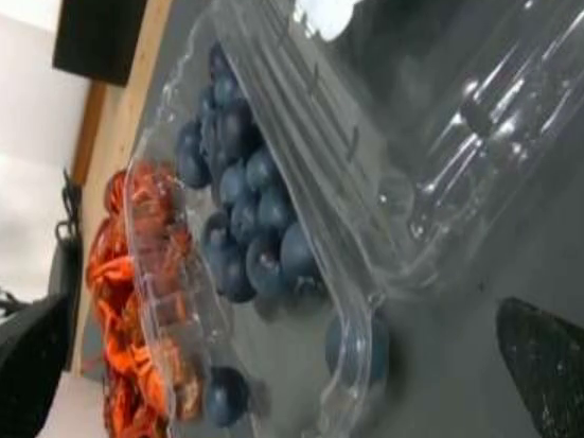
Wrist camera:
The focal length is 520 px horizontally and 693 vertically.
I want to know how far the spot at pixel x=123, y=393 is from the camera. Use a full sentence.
From the lens, the spot at pixel x=123, y=393 is about 33.3cm away.
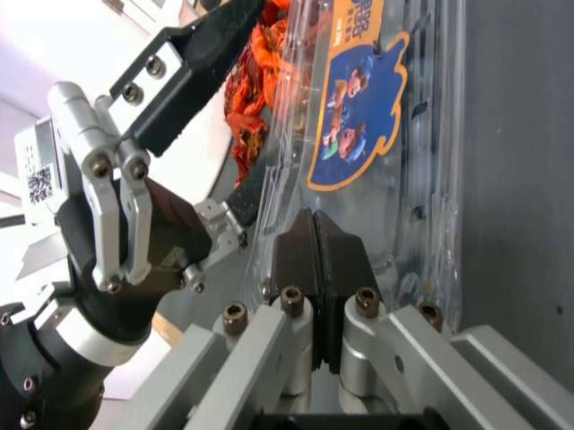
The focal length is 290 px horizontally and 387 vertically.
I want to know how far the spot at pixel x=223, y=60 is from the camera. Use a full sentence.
From the lens, the spot at pixel x=223, y=60 is about 10.9cm away.
